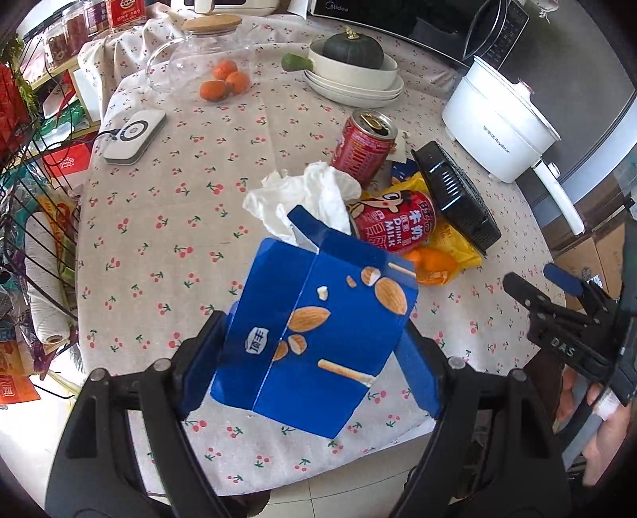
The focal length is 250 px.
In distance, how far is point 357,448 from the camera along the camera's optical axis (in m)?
0.15

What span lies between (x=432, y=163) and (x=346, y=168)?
0.304 feet

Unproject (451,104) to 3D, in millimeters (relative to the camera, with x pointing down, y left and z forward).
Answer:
(-284, -279, 352)

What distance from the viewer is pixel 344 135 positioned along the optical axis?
8.27 inches

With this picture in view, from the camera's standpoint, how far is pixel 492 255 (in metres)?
0.26

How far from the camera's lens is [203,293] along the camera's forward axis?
188 mm

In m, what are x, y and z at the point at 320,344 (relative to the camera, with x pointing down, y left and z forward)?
(0.038, -0.005, 0.094)

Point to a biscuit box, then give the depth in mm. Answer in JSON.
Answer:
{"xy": [315, 339], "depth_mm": 95}

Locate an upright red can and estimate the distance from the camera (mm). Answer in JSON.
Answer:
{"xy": [366, 148], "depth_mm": 201}

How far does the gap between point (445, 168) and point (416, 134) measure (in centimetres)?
18.1

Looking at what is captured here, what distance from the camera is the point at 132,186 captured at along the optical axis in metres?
0.21

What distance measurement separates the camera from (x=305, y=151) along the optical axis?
0.28 metres

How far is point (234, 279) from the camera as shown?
0.654 feet

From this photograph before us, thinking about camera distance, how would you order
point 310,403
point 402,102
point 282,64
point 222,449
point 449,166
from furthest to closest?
point 402,102
point 282,64
point 449,166
point 222,449
point 310,403

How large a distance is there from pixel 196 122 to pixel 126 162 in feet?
0.35

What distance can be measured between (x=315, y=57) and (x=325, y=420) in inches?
16.31

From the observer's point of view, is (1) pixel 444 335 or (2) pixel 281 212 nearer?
(2) pixel 281 212

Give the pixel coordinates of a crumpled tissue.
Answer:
(307, 199)

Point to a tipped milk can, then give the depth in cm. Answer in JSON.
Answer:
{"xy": [392, 227], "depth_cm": 19.2}

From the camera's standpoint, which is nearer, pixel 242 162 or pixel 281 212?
pixel 281 212

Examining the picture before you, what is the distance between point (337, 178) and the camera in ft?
0.58

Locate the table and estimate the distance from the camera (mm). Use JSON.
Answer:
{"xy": [159, 247], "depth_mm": 195}
